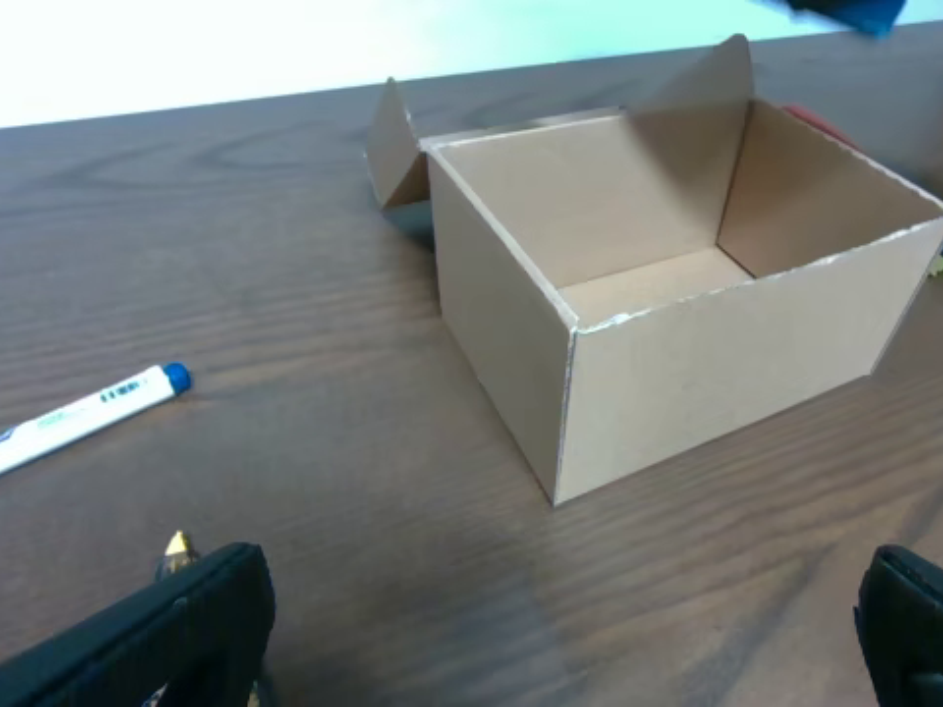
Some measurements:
How much more must the gripper move forward for its fingers to be level with the cardboard box at (x=684, y=248) (cm)?
Something like 32.4 centimeters.
What's the lateral misalignment of the marker at (x=48, y=433) relative to the jaws (cm)?
Approximately 21.5 centimeters to the left.
Are the gripper and the cardboard box at (x=684, y=248) aligned to within 4 centimeters? Write 1 for yes and 0 for no.
0
how far till the fingertips are even with the marker at (x=48, y=433)
Measure in cm.
I'd say 15.2 centimeters.
